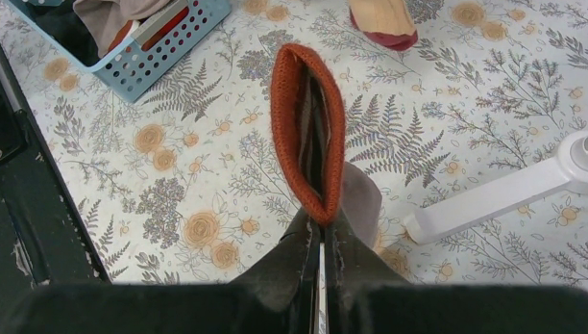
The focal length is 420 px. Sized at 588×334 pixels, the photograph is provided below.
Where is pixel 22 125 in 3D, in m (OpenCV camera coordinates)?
(-0.366, -0.056, 0.586)

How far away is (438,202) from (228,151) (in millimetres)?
245

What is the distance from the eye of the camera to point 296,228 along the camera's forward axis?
115mm

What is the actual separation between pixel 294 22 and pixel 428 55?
18.6 centimetres

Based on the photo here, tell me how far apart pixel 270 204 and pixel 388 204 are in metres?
0.127

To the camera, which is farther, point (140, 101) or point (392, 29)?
point (140, 101)

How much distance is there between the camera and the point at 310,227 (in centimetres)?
11.6

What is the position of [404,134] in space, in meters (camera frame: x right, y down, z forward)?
(0.123, -0.037, 0.455)

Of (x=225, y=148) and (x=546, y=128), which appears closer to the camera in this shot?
(x=546, y=128)

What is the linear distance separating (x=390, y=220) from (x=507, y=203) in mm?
113

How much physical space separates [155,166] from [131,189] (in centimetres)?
3.8

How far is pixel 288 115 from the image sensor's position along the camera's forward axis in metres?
0.127

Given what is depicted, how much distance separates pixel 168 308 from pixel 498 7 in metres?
0.575

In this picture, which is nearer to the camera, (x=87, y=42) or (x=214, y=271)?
(x=214, y=271)

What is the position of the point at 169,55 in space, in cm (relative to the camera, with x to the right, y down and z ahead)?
(-16.2, -14.6, 55.4)

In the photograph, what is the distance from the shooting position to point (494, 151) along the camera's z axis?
422 millimetres

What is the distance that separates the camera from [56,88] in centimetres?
60.5

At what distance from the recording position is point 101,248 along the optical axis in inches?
18.92

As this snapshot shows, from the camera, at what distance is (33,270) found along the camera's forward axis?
1.590 feet

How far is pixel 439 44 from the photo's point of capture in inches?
19.43

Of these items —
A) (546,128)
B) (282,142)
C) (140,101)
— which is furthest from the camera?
(140,101)

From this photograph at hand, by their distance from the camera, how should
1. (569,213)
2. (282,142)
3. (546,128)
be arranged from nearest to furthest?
1. (282,142)
2. (569,213)
3. (546,128)

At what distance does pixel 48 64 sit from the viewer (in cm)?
63.0
